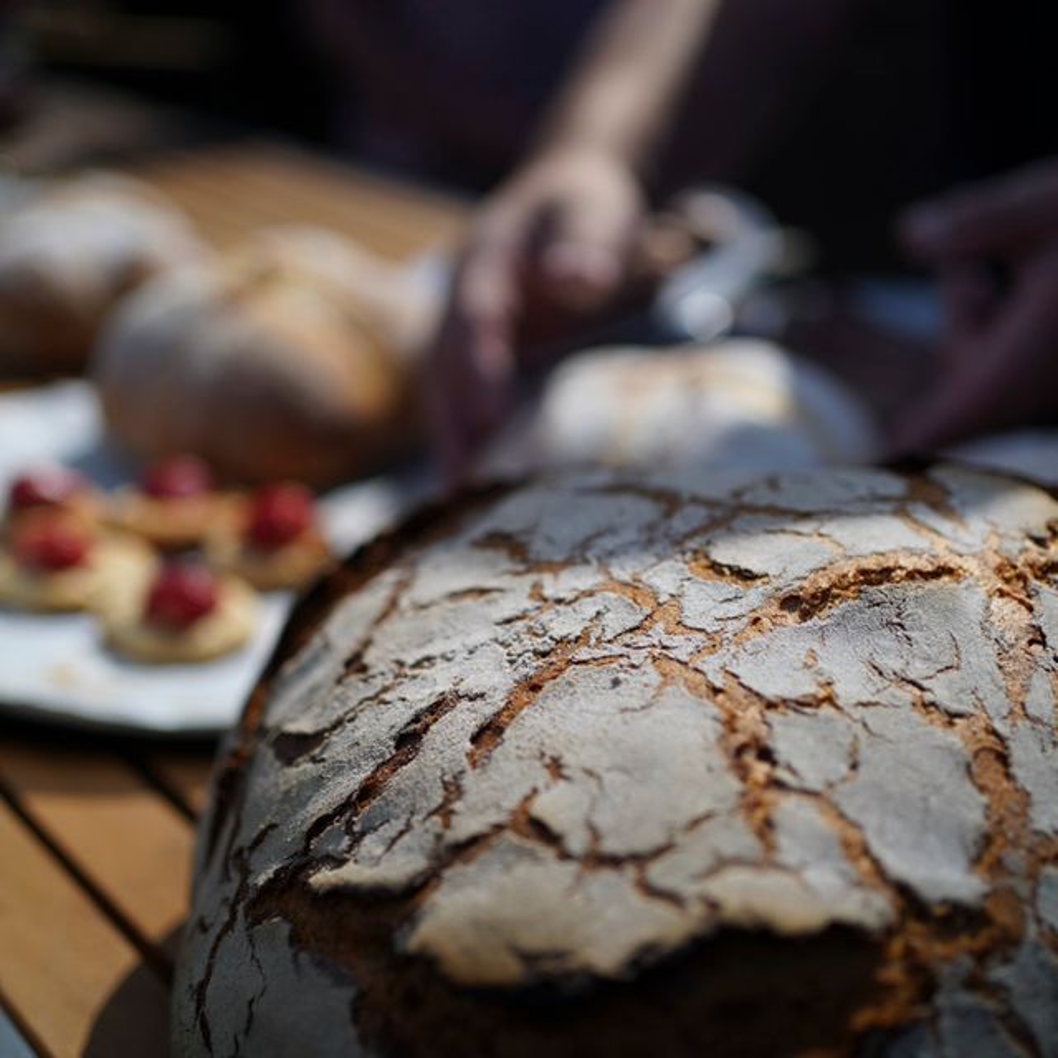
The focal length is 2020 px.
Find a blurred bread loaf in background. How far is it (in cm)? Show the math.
Pixel: (268, 359)
Edge pixels: (96, 379), (420, 339)
Apparent size = √((420 − 96)² + (379 − 339)²) = 326 px
Physical size ≈ 10.7 cm
Distance from the camera = focal length × physical size / apparent size = 2020 × 10.7 / 326 = 66.3 cm
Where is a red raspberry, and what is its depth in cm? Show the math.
Pixel: (52, 544)
Edge pixels: (12, 546), (91, 543)
Apparent size = √((91 − 12)² + (546 − 543)²) = 79 px
Physical size ≈ 2.3 cm
Distance from the camera = focal length × physical size / apparent size = 2020 × 2.3 / 79 = 58.8 cm
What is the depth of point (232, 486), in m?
0.663
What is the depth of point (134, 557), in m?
0.611
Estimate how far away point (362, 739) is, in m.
0.403
